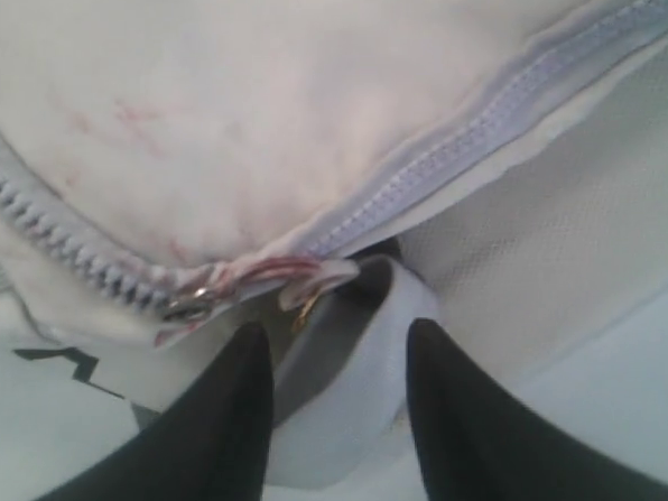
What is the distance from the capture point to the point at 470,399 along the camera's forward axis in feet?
0.280

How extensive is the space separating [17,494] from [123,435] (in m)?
0.045

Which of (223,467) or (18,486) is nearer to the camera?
(223,467)

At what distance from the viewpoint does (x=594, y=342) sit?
0.202m

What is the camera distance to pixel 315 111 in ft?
0.500

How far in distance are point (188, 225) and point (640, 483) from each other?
4.64 inches

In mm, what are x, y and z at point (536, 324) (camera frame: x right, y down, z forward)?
(72, 26, 200)

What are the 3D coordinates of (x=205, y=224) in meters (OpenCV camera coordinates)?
(-0.035, -0.007, 0.150)

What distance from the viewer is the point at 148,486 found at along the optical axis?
65 mm

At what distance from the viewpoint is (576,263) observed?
0.198 metres

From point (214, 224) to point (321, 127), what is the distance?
40 millimetres

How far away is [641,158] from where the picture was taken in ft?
0.623

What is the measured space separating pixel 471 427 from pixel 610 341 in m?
0.148

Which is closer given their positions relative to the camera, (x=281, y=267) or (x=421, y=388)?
(x=421, y=388)

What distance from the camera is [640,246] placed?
0.196 metres

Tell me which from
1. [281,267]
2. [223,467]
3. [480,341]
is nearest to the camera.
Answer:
[223,467]

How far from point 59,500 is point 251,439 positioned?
4.0 centimetres

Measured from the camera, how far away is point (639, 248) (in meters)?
0.197

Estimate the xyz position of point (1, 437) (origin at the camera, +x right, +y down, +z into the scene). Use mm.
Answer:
(-121, 68, 203)

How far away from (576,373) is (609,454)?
0.103 feet

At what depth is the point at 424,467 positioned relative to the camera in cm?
10.7

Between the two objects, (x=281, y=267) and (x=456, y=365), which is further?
(x=281, y=267)

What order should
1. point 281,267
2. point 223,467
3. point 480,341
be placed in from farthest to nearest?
point 480,341, point 281,267, point 223,467
